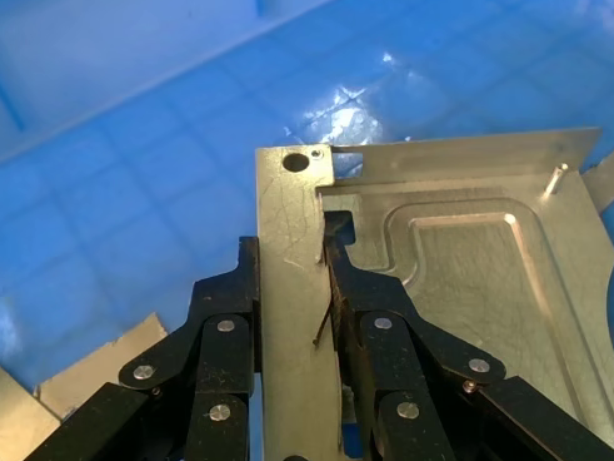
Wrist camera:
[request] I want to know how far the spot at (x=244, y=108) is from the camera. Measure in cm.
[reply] 31.7 cm
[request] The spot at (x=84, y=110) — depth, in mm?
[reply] 316 mm
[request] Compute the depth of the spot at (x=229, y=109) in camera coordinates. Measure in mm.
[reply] 317 mm
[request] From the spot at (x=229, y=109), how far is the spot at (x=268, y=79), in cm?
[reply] 3.4 cm
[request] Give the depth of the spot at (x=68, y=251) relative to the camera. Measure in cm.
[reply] 25.9 cm
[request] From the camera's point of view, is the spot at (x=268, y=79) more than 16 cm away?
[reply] yes
